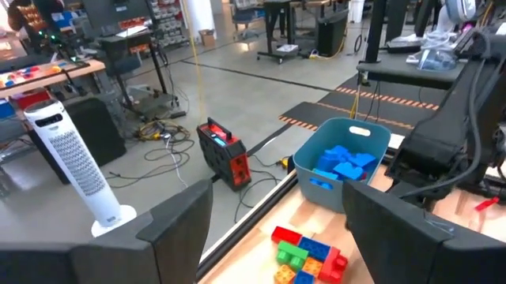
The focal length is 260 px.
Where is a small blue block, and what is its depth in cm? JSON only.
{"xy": [345, 169], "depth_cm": 66.1}
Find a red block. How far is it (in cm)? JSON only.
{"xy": [285, 235], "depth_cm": 56.8}
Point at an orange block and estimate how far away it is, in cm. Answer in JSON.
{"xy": [283, 271], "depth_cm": 50.3}
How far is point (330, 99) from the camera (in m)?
3.075
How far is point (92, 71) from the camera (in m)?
2.287
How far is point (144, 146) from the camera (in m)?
2.660
